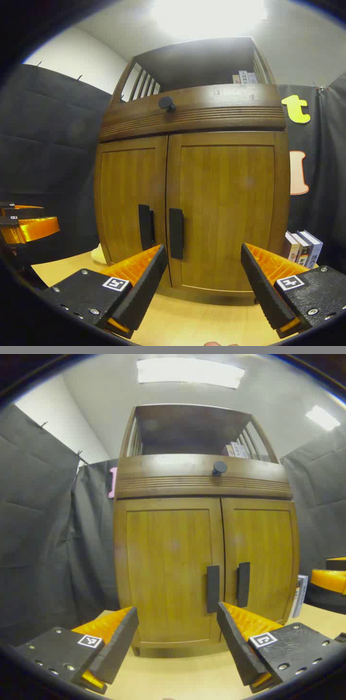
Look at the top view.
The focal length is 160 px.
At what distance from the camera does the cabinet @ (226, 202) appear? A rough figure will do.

Estimated at 29 centimeters.

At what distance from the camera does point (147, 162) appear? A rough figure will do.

Estimated at 39 centimeters.

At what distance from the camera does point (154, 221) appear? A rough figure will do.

Estimated at 37 centimeters.

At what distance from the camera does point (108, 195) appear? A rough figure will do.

Estimated at 44 centimeters.

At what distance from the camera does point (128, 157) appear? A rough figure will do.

Estimated at 41 centimeters.

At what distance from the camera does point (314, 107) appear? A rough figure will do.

Estimated at 58 centimeters.

